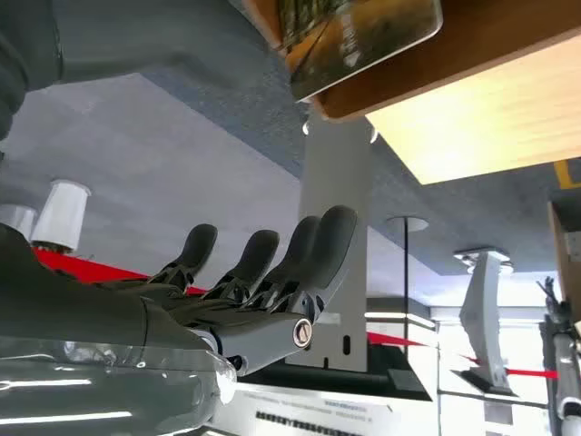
From the look of it, pixel (322, 371) is 679 mm from the camera.
Seen from the camera, pixel (299, 368) lies at a depth of 688 mm.
The segment joining pixel (391, 402) and pixel (315, 369) has a length of 139 mm.
